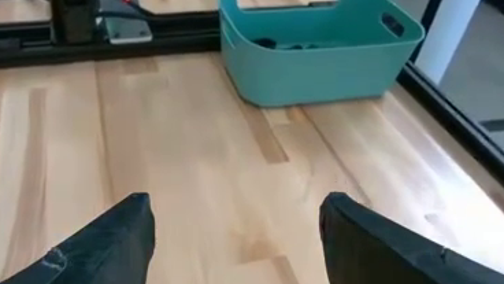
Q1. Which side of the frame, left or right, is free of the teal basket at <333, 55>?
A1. left

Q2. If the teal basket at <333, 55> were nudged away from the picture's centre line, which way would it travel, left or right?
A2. right

